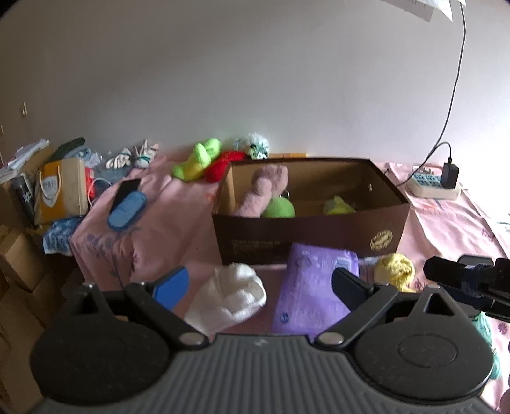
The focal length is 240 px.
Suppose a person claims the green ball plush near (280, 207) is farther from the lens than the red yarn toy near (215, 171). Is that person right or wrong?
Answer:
Wrong
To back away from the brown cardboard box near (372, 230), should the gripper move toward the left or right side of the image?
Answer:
Left
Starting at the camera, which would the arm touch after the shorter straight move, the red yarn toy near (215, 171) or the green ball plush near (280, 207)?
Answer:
The green ball plush
